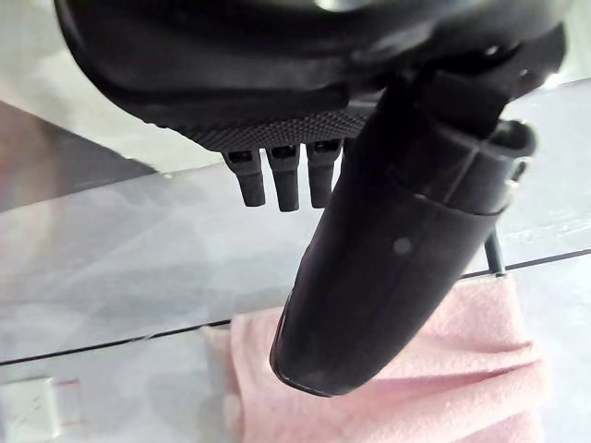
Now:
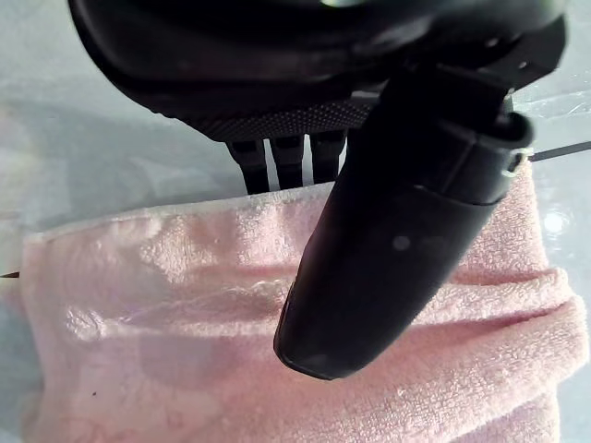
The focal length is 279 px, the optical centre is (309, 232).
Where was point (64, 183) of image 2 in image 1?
[242, 290]
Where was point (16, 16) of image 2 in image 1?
[220, 205]
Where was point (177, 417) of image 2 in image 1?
[320, 415]
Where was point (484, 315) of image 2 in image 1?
[461, 371]
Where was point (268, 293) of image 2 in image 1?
hidden
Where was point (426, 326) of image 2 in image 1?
[433, 376]
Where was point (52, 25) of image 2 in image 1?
[239, 211]
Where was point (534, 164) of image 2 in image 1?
[498, 280]
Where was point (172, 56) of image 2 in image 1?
on the gripper
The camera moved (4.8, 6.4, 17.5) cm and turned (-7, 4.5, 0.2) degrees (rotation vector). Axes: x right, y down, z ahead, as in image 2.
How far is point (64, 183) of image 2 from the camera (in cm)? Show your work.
In image 1: (242, 290)
Lens distortion: small
With the camera's turn undone = (242, 290) rotated by (7, -4.5, -0.2) degrees = (220, 256)
Disparity in x = 220 - 64 = 156 px
Pixels from centre = 220 - 309 = -89 px
Depth = (focal length × move right - pixels from centre × move ahead) / disparity = (279 × 4.8 - (-89) × 17.5) / 156 = (1339.2 - (-1557.5)) / 156 = 2896.7 / 156 = 18.6 cm
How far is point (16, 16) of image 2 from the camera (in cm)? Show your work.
In image 1: (220, 205)
Lens distortion: too large to triangulate
Depth ≈ 17.6 cm
